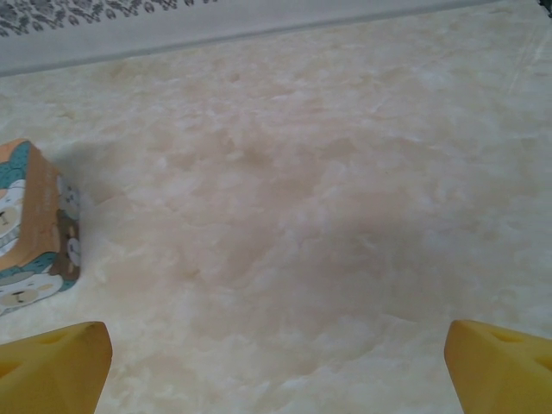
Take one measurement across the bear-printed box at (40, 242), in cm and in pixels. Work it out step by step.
True size ≈ 13.2 cm
Endpoints: (40, 152), (40, 299)
Size in pixels = 299 − 152 = 147 px
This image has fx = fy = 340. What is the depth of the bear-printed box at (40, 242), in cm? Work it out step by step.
Depth = focal length × true size / size in pixels = 340 × 13.2 / 147 = 30.5 cm
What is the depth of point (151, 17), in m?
0.489
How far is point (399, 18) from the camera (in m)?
0.434
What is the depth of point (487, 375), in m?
0.077
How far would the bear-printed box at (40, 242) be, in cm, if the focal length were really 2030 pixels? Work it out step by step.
Depth = focal length × true size / size in pixels = 2030 × 13.2 / 147 = 182.3 cm
